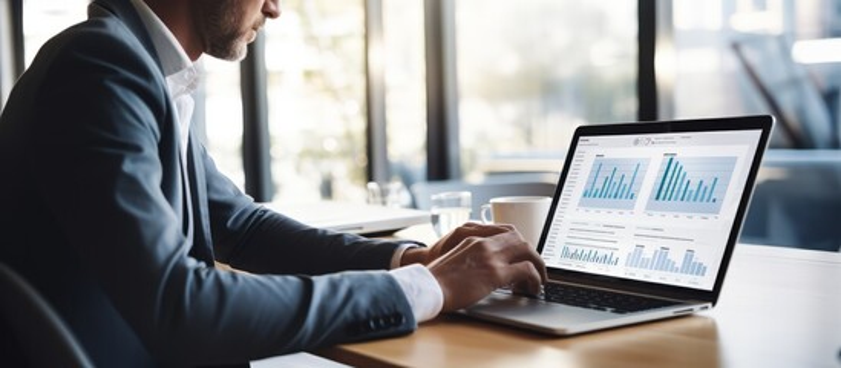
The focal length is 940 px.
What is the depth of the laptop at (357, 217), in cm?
208.6
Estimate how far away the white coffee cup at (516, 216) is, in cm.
161.0
